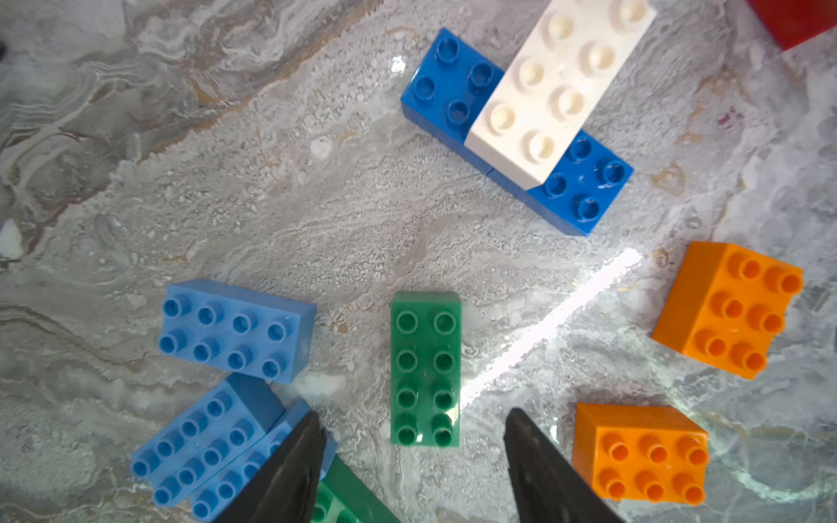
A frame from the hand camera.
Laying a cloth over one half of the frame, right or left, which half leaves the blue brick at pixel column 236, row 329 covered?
Left.
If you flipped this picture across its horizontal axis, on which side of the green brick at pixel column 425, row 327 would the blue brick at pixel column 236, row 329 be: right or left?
Left.
